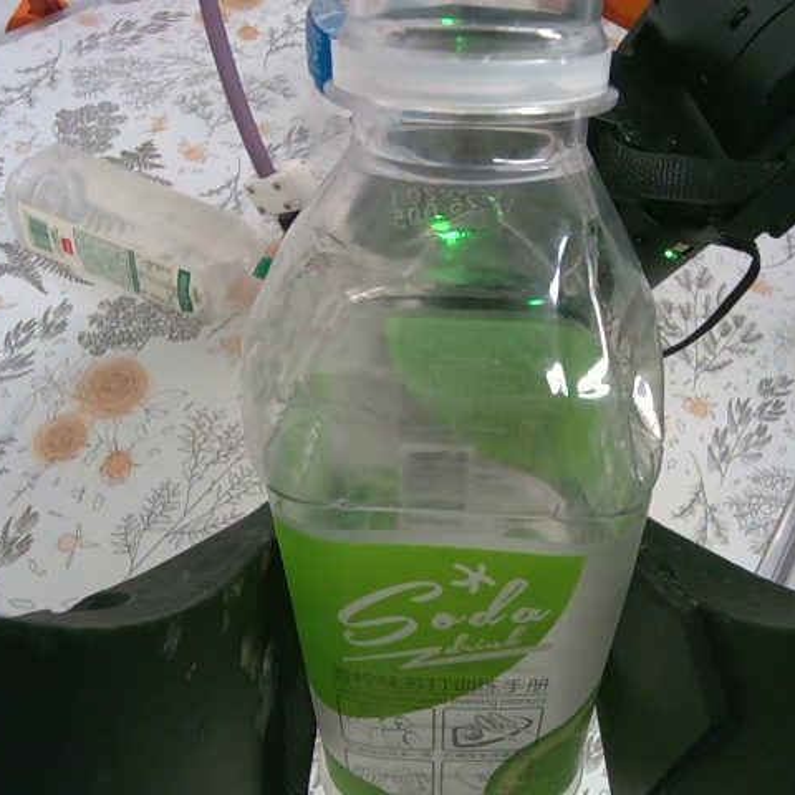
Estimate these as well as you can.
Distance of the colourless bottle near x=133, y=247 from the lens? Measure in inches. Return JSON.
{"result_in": 14.9}
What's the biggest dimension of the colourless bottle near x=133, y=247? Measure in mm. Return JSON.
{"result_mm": 148}
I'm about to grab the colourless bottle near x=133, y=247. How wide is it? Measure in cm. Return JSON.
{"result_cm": 7.1}
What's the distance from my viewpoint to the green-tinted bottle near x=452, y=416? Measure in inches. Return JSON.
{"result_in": 3.3}
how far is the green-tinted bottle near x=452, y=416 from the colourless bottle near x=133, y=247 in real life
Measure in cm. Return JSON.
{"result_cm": 36.2}
